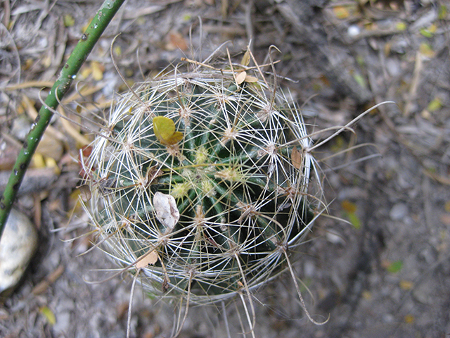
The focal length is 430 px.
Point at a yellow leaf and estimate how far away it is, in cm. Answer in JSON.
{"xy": [166, 131], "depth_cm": 14.9}
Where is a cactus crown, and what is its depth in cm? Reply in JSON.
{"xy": [202, 182], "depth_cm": 15.6}
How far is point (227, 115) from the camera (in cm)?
16.3
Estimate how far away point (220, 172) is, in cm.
15.2
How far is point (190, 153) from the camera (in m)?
0.161
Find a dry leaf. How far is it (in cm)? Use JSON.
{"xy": [166, 210], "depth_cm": 15.2}
